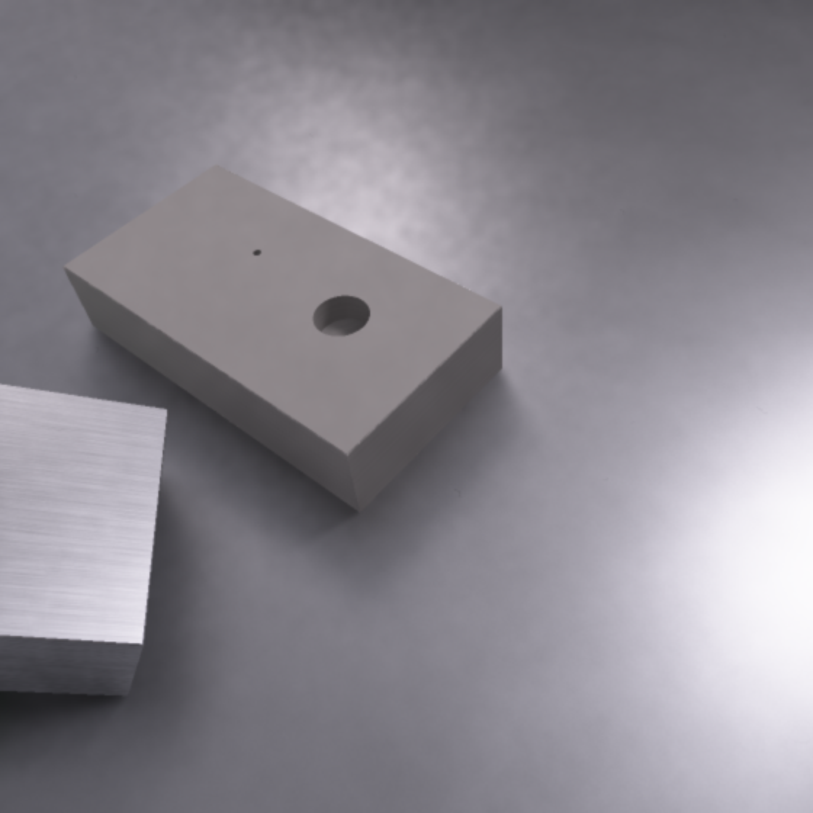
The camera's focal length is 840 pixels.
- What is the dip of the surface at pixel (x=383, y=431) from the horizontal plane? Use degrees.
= 89
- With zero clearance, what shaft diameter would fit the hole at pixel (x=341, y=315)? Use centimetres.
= 2.6
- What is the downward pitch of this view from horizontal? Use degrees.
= 50
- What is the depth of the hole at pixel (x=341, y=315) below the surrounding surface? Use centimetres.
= 1.5
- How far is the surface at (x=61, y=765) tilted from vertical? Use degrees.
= 90
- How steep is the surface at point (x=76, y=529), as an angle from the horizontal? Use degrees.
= 25
